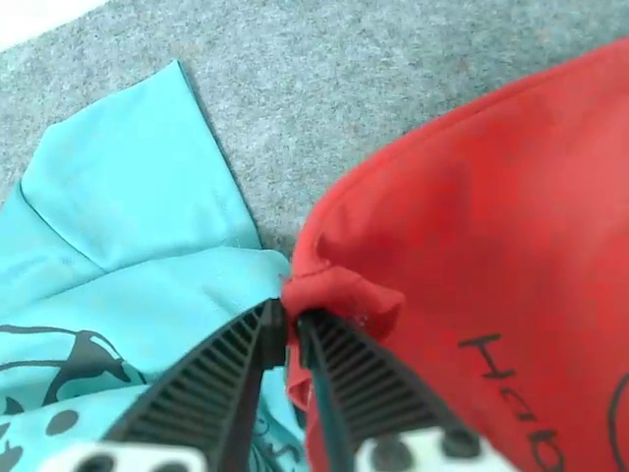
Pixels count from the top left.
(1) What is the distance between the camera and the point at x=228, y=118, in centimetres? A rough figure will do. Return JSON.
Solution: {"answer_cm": 22}
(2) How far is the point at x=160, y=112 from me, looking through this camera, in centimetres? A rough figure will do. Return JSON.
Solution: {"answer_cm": 23}
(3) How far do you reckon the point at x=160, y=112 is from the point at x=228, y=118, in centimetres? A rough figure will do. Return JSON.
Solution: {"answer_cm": 4}
